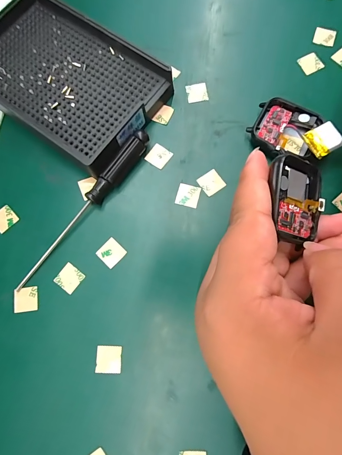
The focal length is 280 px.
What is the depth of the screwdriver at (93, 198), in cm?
18.5
